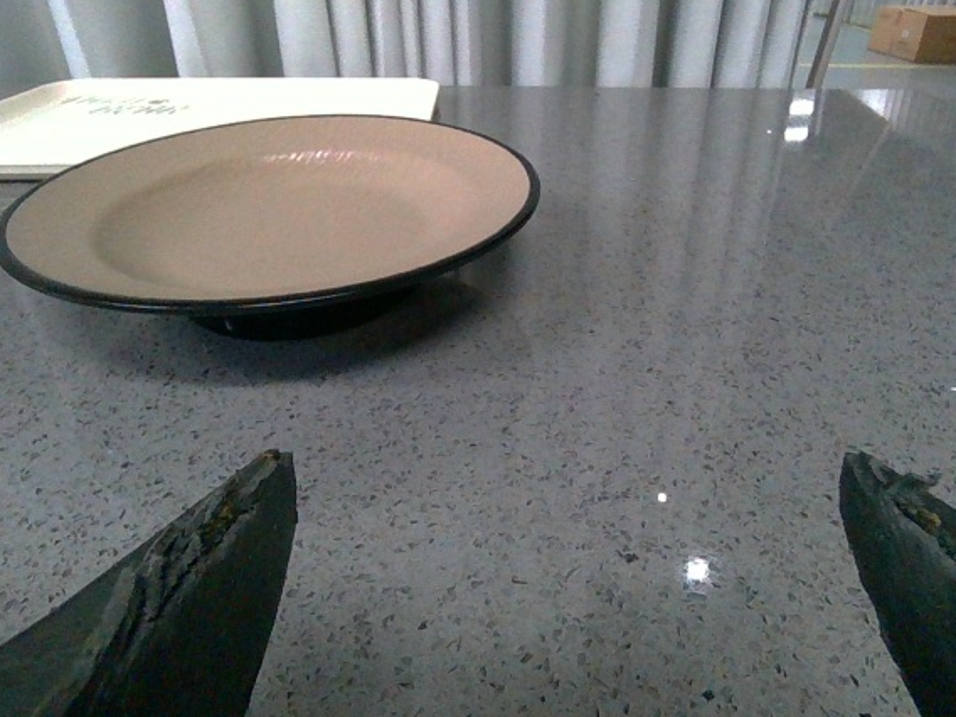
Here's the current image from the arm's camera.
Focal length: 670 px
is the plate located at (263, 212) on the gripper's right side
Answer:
nope
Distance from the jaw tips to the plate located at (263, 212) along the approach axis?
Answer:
About 10.0 in, forward only.
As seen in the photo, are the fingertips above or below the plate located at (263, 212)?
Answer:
In the photo, the fingertips are below the plate located at (263, 212).
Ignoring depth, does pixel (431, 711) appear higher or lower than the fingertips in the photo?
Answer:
Pixel (431, 711) is lower in the photo.
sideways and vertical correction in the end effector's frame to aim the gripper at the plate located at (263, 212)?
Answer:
You'd move 5.2 in left and 2.2 in down.
